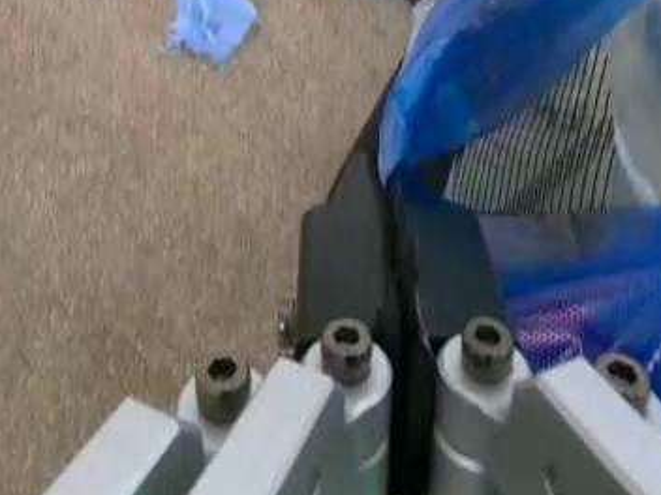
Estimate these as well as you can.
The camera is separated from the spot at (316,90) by 45.3 cm.
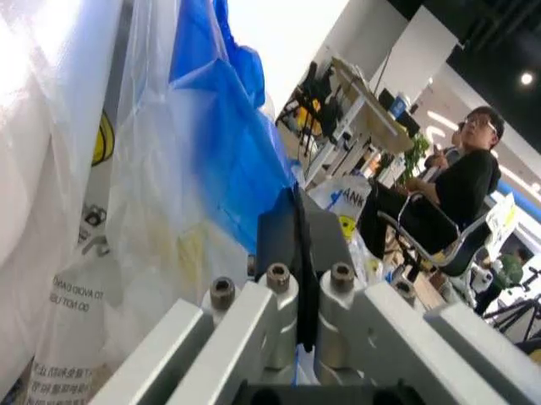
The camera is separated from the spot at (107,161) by 25.6 cm.
